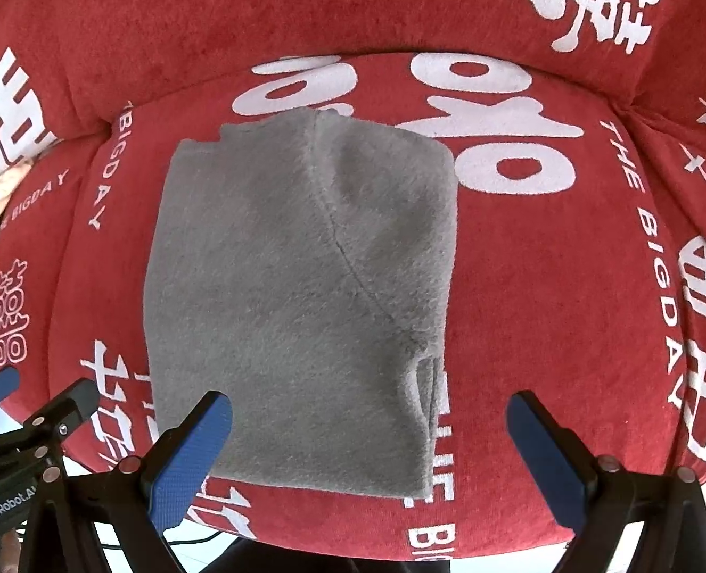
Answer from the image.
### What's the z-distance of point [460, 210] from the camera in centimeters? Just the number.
24.3

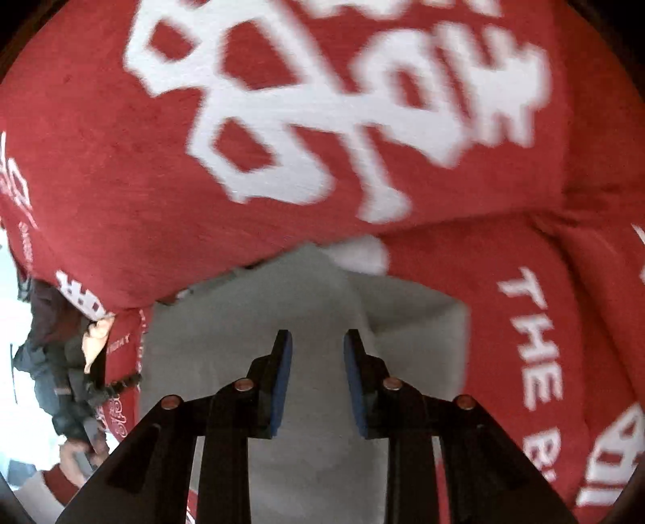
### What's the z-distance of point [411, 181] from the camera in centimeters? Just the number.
11.9

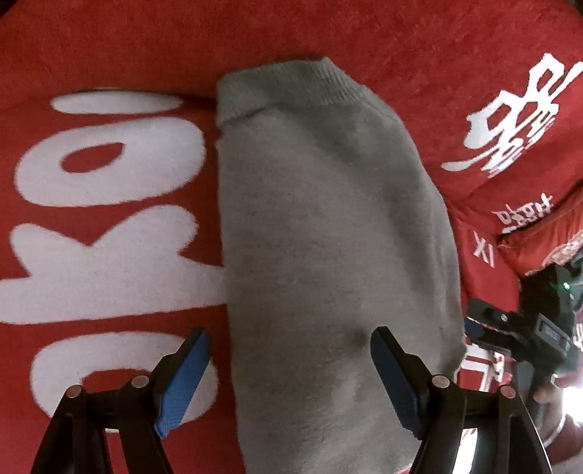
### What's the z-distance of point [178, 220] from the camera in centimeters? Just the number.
13.0

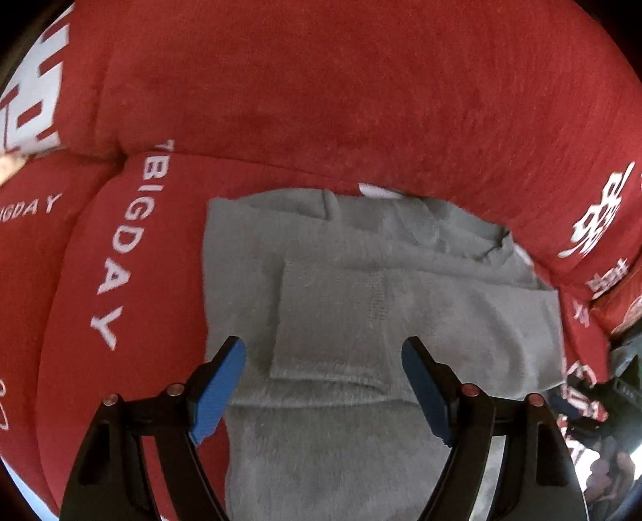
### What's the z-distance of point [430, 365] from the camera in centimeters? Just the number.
8.3

